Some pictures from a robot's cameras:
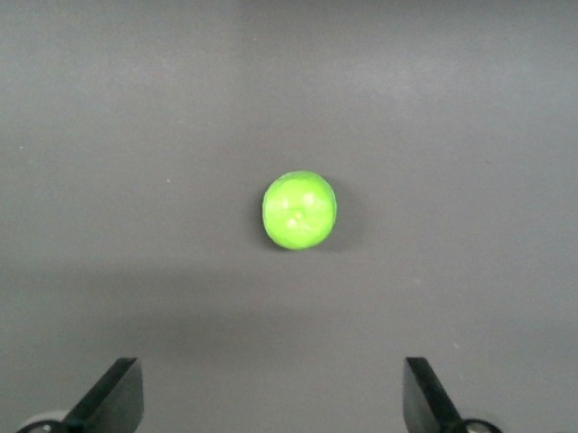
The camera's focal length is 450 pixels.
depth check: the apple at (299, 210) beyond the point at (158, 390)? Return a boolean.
false
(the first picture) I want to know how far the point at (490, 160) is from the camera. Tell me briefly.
46.4 centimetres.
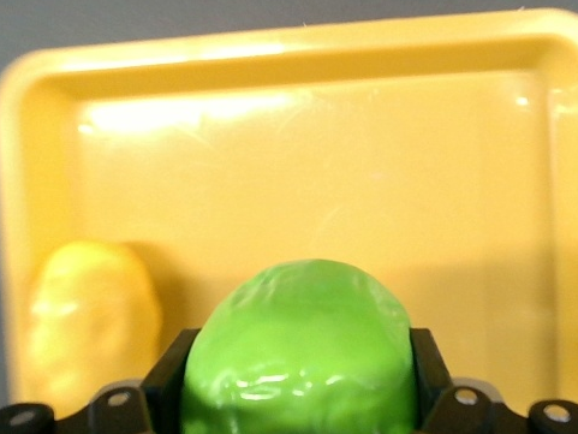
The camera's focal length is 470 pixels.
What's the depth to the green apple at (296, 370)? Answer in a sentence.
It's about 11.5 centimetres away.
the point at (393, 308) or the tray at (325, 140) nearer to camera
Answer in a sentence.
The nearer one is the point at (393, 308).
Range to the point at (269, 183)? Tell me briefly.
About 27.6 centimetres from the camera.
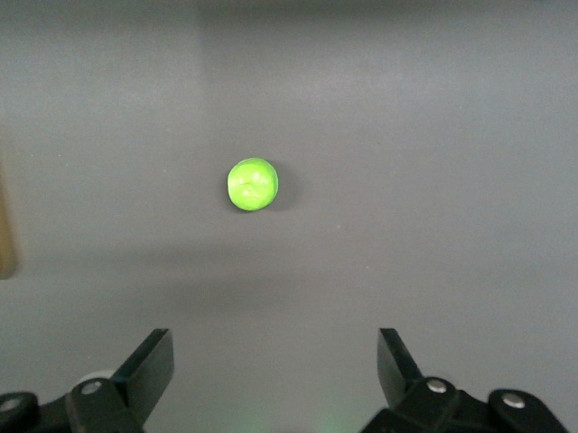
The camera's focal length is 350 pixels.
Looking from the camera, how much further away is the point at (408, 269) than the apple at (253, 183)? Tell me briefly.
Just about 9.9 centimetres.
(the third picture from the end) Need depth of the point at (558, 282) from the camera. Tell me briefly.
Somewhere near 48.0 centimetres.
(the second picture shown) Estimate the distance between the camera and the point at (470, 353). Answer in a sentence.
It's roughly 26.6 centimetres from the lens.
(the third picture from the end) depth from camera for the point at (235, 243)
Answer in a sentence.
Its depth is about 48.8 centimetres.
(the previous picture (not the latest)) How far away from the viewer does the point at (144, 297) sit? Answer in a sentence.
Its depth is about 26.4 centimetres.
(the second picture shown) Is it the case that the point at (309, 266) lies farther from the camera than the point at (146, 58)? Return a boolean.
false
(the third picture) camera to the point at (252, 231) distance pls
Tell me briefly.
Depth: 57.4 centimetres.
